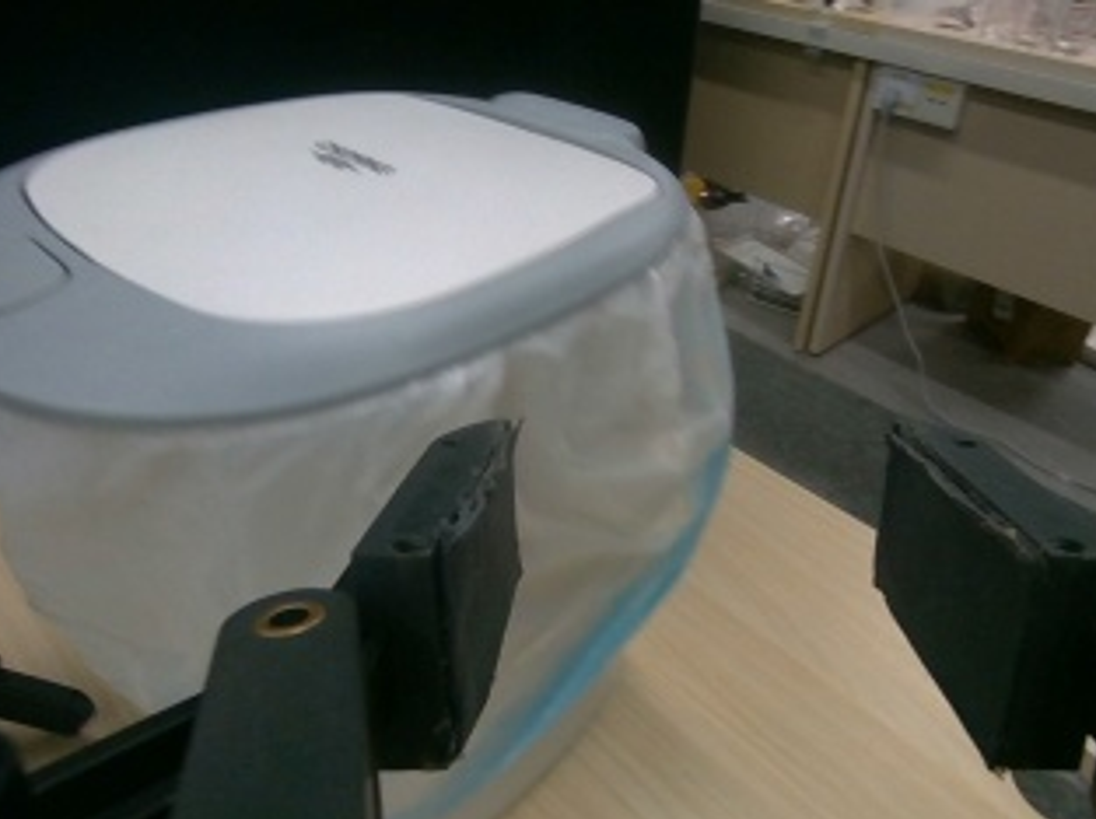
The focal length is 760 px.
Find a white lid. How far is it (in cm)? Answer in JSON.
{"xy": [327, 208], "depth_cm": 21.5}
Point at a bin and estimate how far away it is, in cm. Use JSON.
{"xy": [257, 288], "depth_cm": 17.9}
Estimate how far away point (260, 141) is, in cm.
25.4
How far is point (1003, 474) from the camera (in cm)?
8.2
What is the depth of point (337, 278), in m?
0.184
